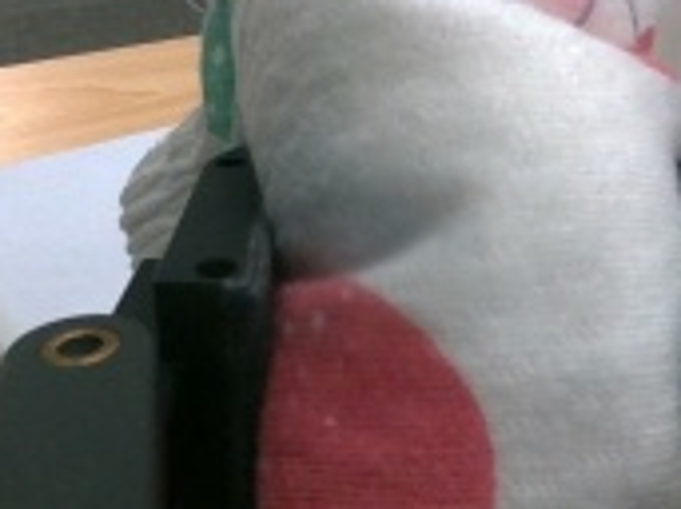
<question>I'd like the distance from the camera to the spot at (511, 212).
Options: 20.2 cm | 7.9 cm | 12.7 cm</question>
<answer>7.9 cm</answer>
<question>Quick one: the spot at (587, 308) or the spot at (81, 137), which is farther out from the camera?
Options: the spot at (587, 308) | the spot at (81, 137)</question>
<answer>the spot at (81, 137)</answer>
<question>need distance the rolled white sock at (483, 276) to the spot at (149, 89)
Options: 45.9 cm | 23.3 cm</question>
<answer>45.9 cm</answer>
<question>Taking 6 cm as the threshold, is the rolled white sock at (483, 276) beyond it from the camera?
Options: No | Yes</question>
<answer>Yes</answer>
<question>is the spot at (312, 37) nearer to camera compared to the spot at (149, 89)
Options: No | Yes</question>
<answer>Yes</answer>
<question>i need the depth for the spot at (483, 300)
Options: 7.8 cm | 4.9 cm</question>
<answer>7.8 cm</answer>
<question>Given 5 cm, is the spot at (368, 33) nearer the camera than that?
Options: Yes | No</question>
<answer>No</answer>
